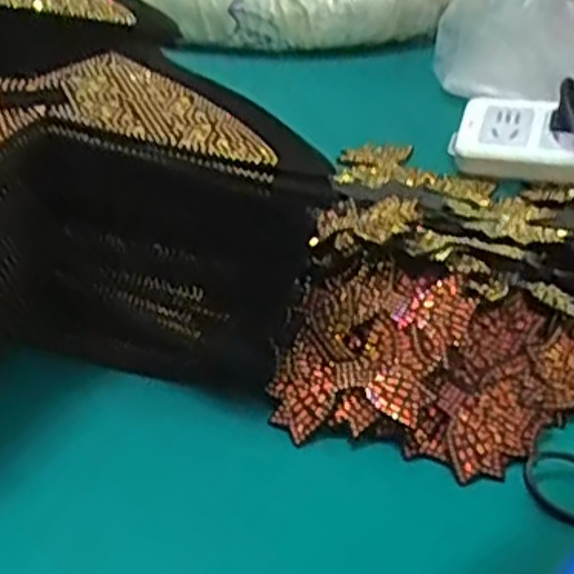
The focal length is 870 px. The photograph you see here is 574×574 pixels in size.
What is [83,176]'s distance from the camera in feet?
1.36

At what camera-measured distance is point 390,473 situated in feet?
1.33

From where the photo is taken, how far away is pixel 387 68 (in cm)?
79.1

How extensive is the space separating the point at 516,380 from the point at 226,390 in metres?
0.14

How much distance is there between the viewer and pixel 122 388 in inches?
16.84

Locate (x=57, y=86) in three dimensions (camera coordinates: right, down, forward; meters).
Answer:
(-0.110, -0.096, 0.413)

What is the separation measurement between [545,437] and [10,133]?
28.4 cm

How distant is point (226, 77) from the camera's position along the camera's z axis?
0.84 m

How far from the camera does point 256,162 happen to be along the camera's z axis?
378mm

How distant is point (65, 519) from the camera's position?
15.68 inches

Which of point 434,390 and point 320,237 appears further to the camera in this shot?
point 320,237

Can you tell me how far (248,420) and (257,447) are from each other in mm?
14

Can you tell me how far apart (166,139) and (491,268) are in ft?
0.60

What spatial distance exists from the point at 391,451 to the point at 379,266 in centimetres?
10.2

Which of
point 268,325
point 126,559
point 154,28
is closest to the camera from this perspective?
point 126,559

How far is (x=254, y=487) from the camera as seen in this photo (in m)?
0.41

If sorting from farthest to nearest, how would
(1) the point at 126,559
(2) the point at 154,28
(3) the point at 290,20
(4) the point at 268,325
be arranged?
(3) the point at 290,20 → (2) the point at 154,28 → (4) the point at 268,325 → (1) the point at 126,559

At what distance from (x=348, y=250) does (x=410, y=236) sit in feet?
0.11

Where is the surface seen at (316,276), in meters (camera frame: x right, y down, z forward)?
(0.015, -0.006, 0.462)

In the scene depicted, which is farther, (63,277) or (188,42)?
(188,42)

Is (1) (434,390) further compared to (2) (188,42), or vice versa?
(2) (188,42)

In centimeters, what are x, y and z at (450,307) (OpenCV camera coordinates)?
(8.0, 1.0, 43.4)

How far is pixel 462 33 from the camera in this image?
2.384ft
